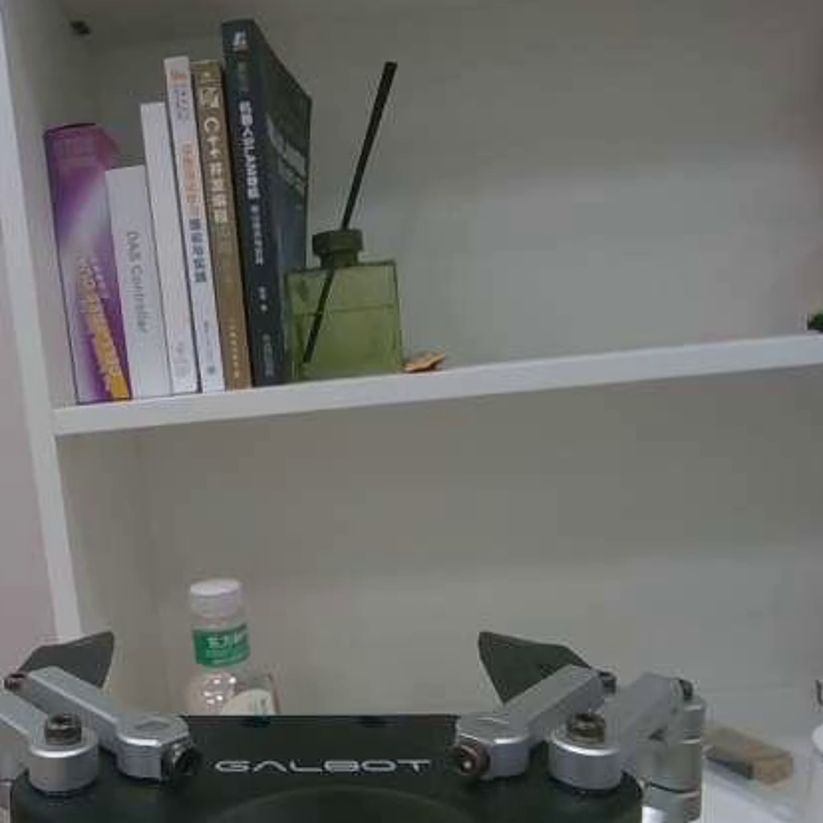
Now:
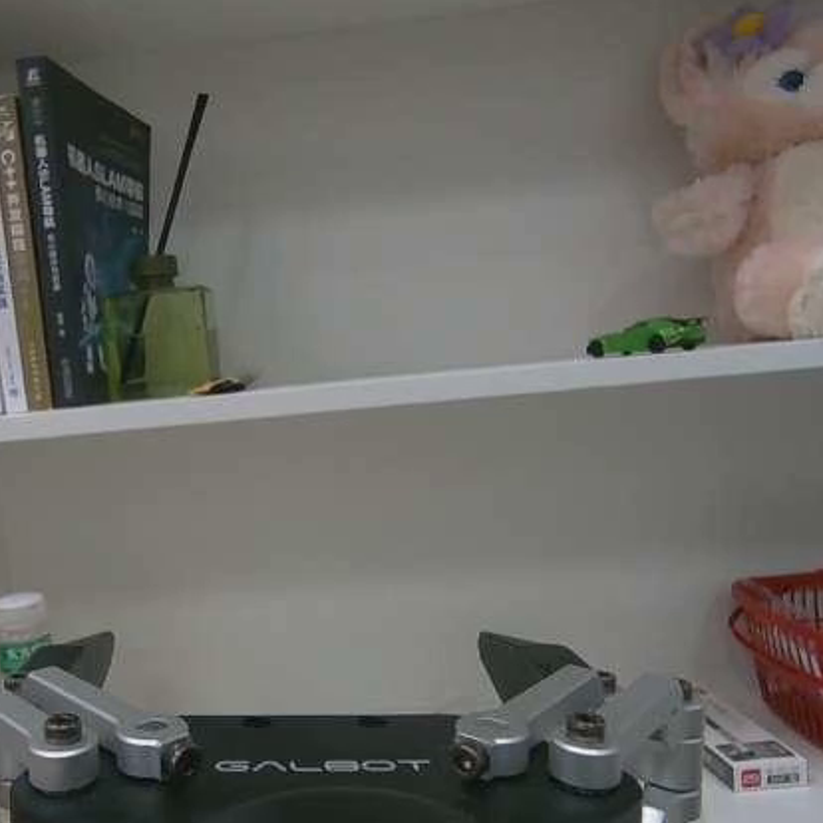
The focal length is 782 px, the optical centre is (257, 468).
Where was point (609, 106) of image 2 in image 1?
[789, 77]
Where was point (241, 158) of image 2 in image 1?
[403, 133]
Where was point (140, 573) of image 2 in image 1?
[288, 561]
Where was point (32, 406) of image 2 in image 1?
[230, 384]
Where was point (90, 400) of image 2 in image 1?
[287, 379]
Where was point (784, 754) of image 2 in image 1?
out of view
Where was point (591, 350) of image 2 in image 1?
[814, 326]
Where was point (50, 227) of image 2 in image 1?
[254, 198]
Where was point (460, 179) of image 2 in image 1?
[631, 155]
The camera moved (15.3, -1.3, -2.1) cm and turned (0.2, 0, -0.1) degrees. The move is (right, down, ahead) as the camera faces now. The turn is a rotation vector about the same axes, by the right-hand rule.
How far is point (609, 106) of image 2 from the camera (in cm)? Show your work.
Same point in image 1: (789, 77)
Lens distortion: small
Without the rotation = (789, 77) rotated by (-0.2, 0, 0.1) degrees = (789, 81)
Disparity in x = 789 - 609 = 180 px
Pixels from centre = 789 - 257 = 532 px
Depth = (focal length × move right - pixels from centre × move ahead) / disparity = (782 × 15.3 - 532 × (-2.1)) / 180 = (11964.6 - (-1117.2)) / 180 = 13081.8 / 180 = 72.7 cm
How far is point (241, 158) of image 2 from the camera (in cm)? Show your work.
Same point in image 1: (403, 133)
Lens distortion: small
Without the rotation = (403, 133) rotated by (-0.2, 0, 0.1) degrees = (403, 136)
Disparity in x = 403 - 241 = 162 px
Pixels from centre = 403 - 257 = 146 px
Depth = (focal length × move right - pixels from centre × move ahead) / disparity = (782 × 15.3 - 146 × (-2.1)) / 162 = (11964.6 - (-306.6)) / 162 = 12271.2 / 162 = 75.7 cm
